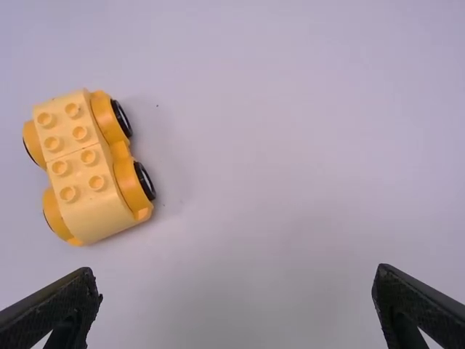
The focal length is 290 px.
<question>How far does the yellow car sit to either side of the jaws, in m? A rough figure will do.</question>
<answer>0.08 left</answer>
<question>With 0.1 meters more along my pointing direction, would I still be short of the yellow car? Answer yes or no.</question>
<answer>no</answer>
